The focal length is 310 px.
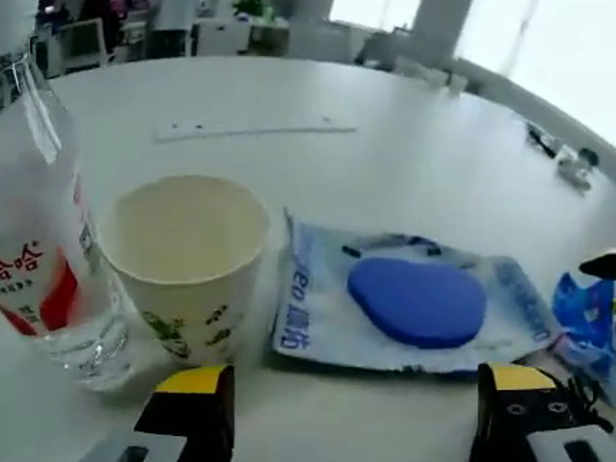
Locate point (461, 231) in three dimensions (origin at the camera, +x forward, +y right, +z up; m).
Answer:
(0.290, 0.159, 0.001)

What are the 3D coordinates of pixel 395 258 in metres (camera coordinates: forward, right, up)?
(0.229, 0.067, -0.021)

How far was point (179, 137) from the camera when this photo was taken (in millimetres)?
340

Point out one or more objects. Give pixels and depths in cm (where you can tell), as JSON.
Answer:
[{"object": "bottle", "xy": [26, 229]}, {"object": "person", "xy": [176, 2], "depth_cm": 172.3}, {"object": "worktop", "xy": [432, 143], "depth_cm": 48.4}]

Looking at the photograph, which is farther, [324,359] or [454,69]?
[454,69]

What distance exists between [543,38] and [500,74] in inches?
20.36

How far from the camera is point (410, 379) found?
15.9 centimetres

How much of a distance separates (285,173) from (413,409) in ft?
0.812

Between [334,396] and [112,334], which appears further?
[334,396]

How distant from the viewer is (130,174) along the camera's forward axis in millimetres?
268

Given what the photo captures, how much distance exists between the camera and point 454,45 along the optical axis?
210.9 cm

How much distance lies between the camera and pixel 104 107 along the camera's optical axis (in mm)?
400

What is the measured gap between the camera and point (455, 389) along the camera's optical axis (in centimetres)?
15.5

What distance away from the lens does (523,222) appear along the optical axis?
0.338 m

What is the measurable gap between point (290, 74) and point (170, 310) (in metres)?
0.716

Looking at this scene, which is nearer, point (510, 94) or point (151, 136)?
point (151, 136)

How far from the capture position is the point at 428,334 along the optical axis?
171 mm

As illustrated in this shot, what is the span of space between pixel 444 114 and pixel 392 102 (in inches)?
6.28
